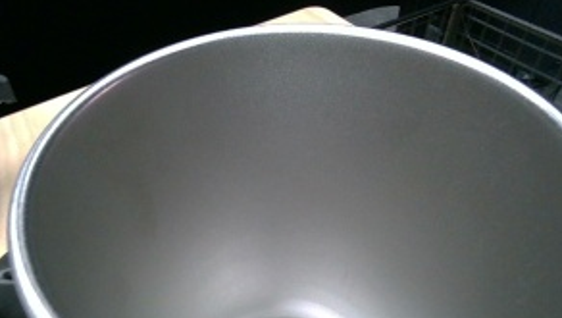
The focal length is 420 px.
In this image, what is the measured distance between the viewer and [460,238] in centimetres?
8.2

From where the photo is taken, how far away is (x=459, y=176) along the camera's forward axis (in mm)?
81

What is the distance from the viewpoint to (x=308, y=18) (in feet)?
1.985

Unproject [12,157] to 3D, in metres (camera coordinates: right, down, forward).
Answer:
(-0.292, -0.003, 0.427)

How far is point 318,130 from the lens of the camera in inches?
3.69

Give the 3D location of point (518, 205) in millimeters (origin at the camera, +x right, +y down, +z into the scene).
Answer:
(38, 8, 71)

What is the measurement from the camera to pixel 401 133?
0.287 feet

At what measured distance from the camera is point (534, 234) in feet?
0.219

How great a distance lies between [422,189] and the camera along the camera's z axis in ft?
0.290

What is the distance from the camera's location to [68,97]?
0.505 m

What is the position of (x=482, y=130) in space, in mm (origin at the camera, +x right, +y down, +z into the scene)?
(34, -5, 76)

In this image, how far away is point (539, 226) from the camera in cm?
6.6
